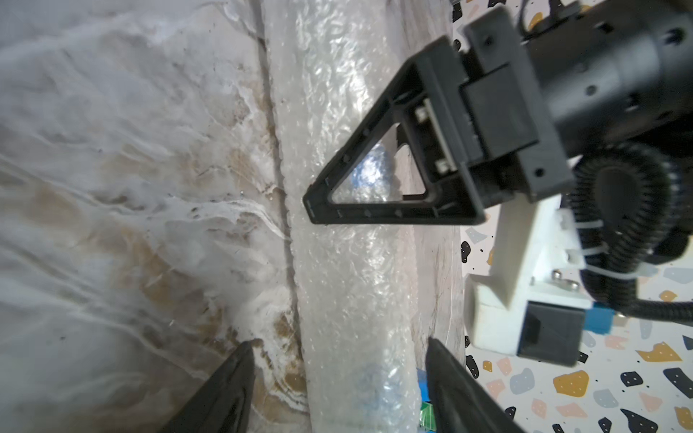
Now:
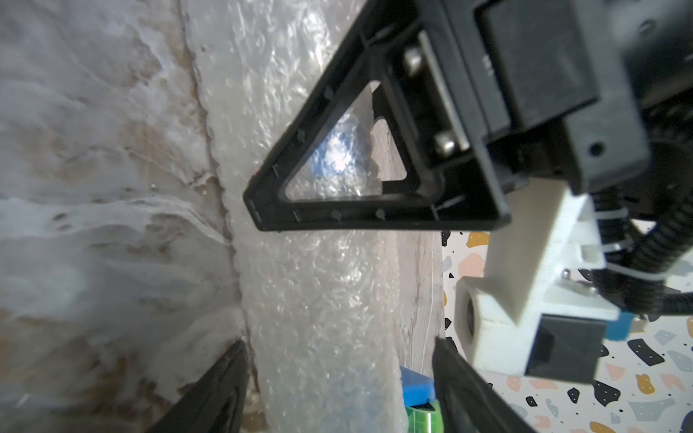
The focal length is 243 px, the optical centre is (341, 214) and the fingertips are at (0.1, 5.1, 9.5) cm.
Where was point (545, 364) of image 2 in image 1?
[534, 345]
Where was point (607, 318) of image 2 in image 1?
[584, 307]
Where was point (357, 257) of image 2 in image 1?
[381, 246]
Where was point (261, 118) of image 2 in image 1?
[318, 146]
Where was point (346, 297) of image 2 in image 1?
[372, 275]
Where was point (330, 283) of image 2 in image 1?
[361, 264]
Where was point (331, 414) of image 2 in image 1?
[358, 368]
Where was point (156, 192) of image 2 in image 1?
[243, 197]
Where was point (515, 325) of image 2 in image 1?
[507, 309]
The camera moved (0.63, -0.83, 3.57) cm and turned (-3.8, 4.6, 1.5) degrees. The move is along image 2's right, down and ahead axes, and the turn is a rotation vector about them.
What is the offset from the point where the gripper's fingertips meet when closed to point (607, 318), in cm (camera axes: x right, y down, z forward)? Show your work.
Same point in image 1: (584, 307)
Lens distortion: small
With the camera's turn undone = (584, 307) rotated by (3.8, -4.6, -1.5) degrees = (545, 278)
Parallax in x = 545 − 607 = -62 px
Pixels from centre = 545 − 341 = 204 px
Depth = (focal length × move right − pixels from centre × move ahead) ÷ parallax = (243 × 0.63 − 204 × 3.57) ÷ (-62) = (153.09 − 728.28) ÷ (-62) = -575.19 ÷ (-62) = 9.3 cm
Right of the camera ≈ 10.2 cm
Down from the camera ≈ 3.7 cm
From the fingertips = (right, down, depth) − fingertips = (10.2, 3.7, 9.3) − (0.1, 5.1, 9.5) = (10.1, -1.4, -0.2) cm
Would the fingertips close on that exact spot? no
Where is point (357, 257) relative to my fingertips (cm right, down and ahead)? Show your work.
Same point in image 1: (381, 246)
Lens distortion: small
With the camera's turn undone = (381, 246) rotated by (3.8, -4.6, -1.5) degrees = (362, 229)
Parallax in y = 229 − 257 = -28 px
Pixels from centre = 229 − 214 = 15 px
Depth = (focal length × move down − pixels from centre × move ahead) ÷ parallax = (243 × (-0.83) − 15 × 3.57) ÷ (-28) = (-201.69 − 53.55) ÷ (-28) = -255.24 ÷ (-28) = 9.1 cm
Right of the camera = (x − centre x) × depth ÷ focal length = (357 − 341) × 9.1 ÷ 243 = 0.6 cm
Down from the camera = (y − centre y) × depth ÷ focal length = (257 − 214) × 9.1 ÷ 243 = 1.6 cm
From the fingertips = (right, down, depth) − fingertips = (0.6, 1.6, 9.1) − (0.1, 5.1, 9.5) = (0.5, -3.5, -0.4) cm
Would the fingertips close on that exact spot? no
